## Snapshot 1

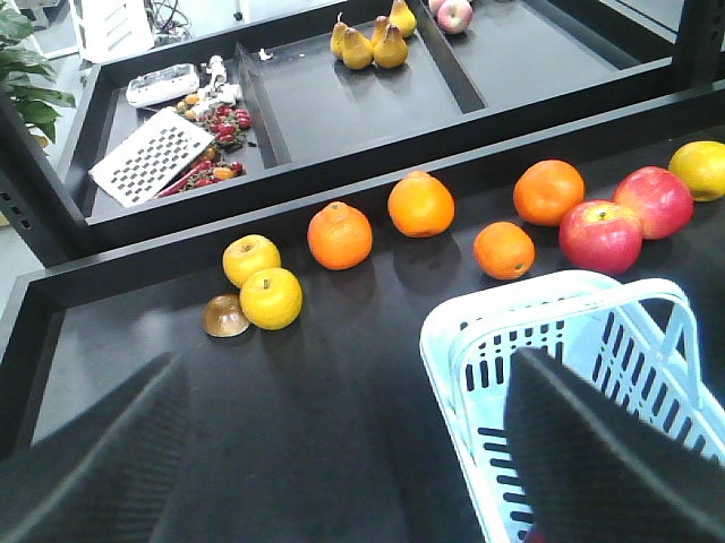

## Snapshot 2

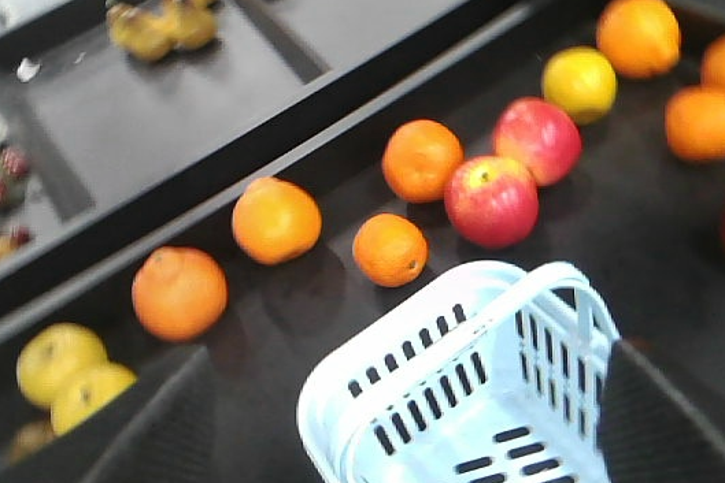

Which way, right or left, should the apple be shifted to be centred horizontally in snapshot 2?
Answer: Left.
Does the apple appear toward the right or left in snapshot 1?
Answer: Right.
